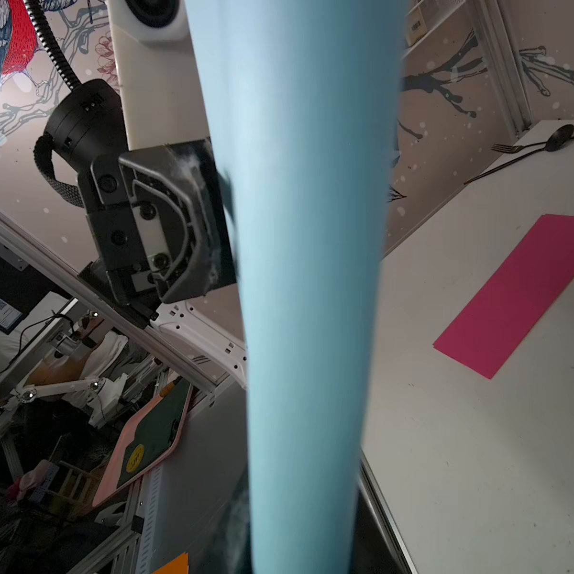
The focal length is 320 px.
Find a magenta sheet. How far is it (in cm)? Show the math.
Position in the image: (527, 292)
Edges: (502, 263), (552, 304)
Size in pixels = sqrt((552 - 502)^2 + (304 - 263)^2) = 65 px
Actual size: about 10.2 cm
Depth = focal length * actual size / size in pixels = 320 * 10.2 / 65 = 50.2 cm
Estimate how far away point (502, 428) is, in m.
0.40
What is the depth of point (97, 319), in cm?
88.3
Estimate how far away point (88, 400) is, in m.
1.32
